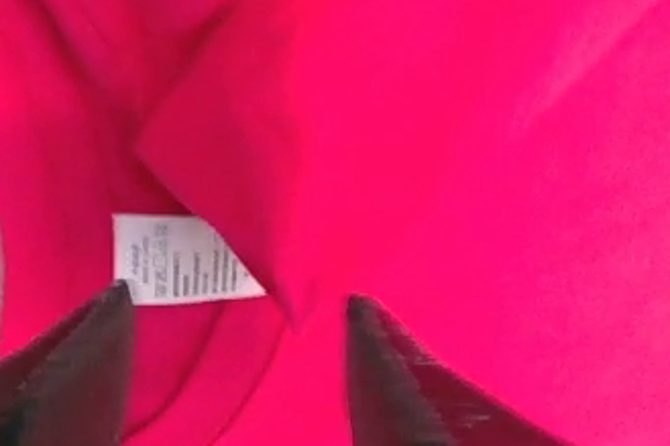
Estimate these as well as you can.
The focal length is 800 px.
Input: How far to the left or right of where the gripper is pointing is the tag @ (176, 261)? Roughly is fine.
Output: 2 centimetres left.
Input: With a tolerance of 5 centimetres, is the gripper pointed at the cloth @ (514, 27)? Return a boolean.
Output: False
Input: Project the fingertip-to-tag @ (176, 261) vector onto the approach axis: how long is it? Roughly is fine.
Output: 4 centimetres.
Input: Please estimate how far the cloth @ (514, 27) lies ahead of the gripper tips along its pointing axis. Roughly is fine.
Output: 10 centimetres.
